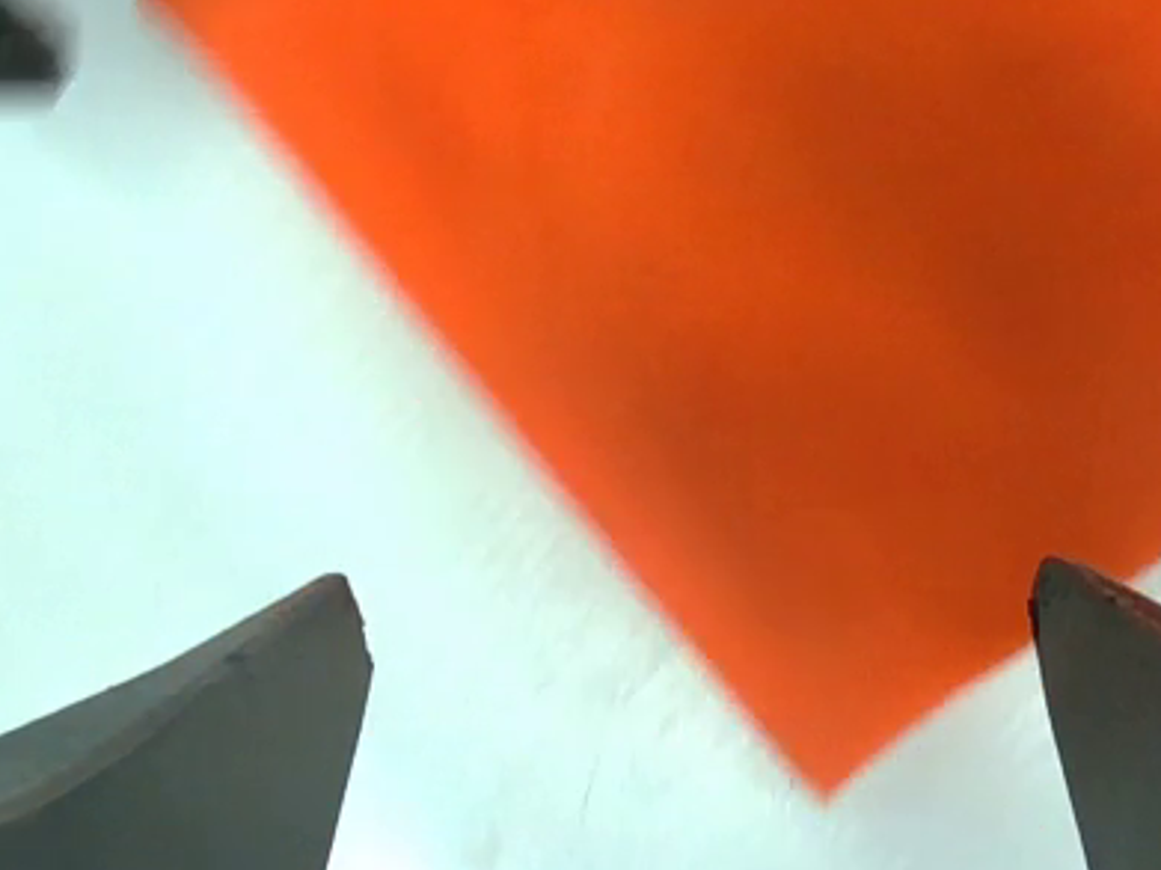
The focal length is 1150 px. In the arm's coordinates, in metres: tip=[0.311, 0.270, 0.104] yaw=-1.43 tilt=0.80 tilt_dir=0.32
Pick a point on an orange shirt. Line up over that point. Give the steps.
Orange shirt: pixel (948, 179)
Where the gripper would land: (781, 500)
Gap right in the picture ≈ 0.033 m
Gap up in the picture ≈ 0.065 m
Picture right, in the arm's axes = (cos(yaw), sin(yaw)) = (cos(-1.43), sin(-1.43)) = (0.140, -0.990)
Picture up, in the arm's axes = (-sin(yaw), cos(yaw)) = (0.990, 0.140)
Move = gap right · picture right + gap up · picture up = 0.033 · (0.140, -0.990) + 0.065 · (0.990, 0.140) = (0.069, -0.024) m
Goal = tip + move = (0.311, 0.270) + (0.069, -0.024) = (0.380, 0.246) m
Distance to move = √(0.069² + (-0.024)²) = 0.073 m
Lined up before moving (within 0.02 m)? 0.073 ≥ 0.02, so no
